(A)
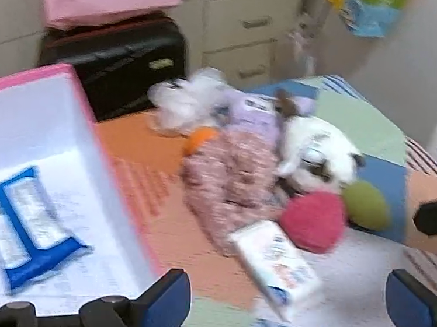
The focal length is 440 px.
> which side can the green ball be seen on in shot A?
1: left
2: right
2
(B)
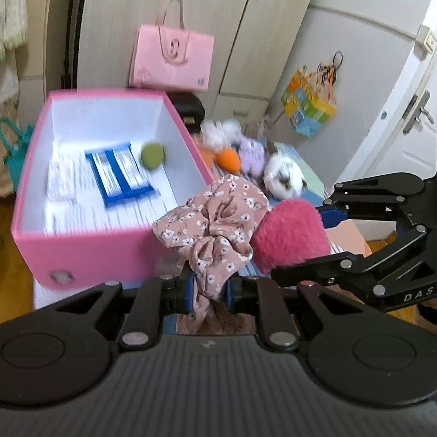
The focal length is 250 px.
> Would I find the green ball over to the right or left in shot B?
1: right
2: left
2
